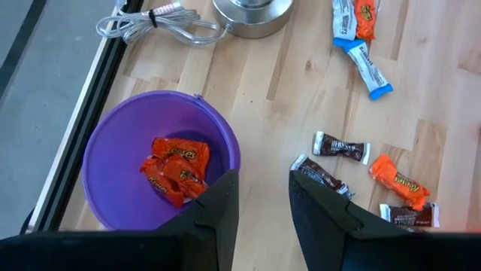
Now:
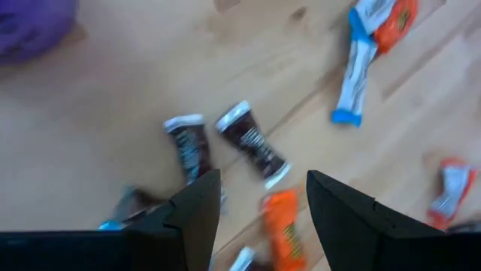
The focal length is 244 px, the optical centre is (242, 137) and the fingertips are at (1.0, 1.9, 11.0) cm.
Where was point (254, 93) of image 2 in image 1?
[319, 122]
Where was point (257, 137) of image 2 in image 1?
[338, 143]
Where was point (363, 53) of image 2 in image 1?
[358, 53]
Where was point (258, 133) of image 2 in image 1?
[337, 140]
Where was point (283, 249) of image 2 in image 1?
[404, 190]
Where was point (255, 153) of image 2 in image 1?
[344, 151]
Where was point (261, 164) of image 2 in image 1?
[351, 154]
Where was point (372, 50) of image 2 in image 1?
[362, 45]
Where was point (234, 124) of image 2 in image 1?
[322, 146]
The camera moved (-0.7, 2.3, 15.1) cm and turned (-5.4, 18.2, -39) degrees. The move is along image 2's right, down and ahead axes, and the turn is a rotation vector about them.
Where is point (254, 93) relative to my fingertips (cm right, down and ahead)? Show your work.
Match in image 1: (319, 122)
Lens distortion: small
Corrected for the turn = (319, 122) rotated by (5.4, -18.2, 39) degrees = (245, 126)
Disparity in y = 126 − 93 = 33 px
Pixels from centre = 126 − 137 = -11 px
Depth = (focal length × move down − pixels from centre × move ahead) / disparity = (244 × 2.3 − (-11) × 15.1) / 33 = (561.2 − (-166.1)) / 33 = 727.3 / 33 = 22.0 cm
Right of the camera = (x − centre x) × depth / focal length = (254 − 242) × 22.0 / 244 = 1.1 cm
Down from the camera = (y − centre y) × depth / focal length = (93 − 137) × 22.0 / 244 = -4.0 cm
Offset = (right, down, depth) − fingertips = (1.1, -4.0, 22.0) − (1.0, 1.9, 11.0) = (0.1, -5.9, 11.0) cm
Between the fingers? no
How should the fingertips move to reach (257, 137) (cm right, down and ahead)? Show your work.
Match in image 1: (338, 143)
Lens distortion: small, but the point shifts too little to triangulate reliably
Estimated depth ≈ 20.3 cm
Right of the camera = (x − centre x) × depth / focal length = (257 − 242) × 20.3 / 244 = 1.2 cm
Down from the camera = (y − centre y) × depth / focal length = (137 − 137) × 20.3 / 244 = 0.0 cm
Offset = (right, down, depth) − fingertips = (1.2, 0.0, 20.3) − (1.0, 1.9, 11.0) = (0.2, -1.9, 9.3) cm
Between the fingers? no
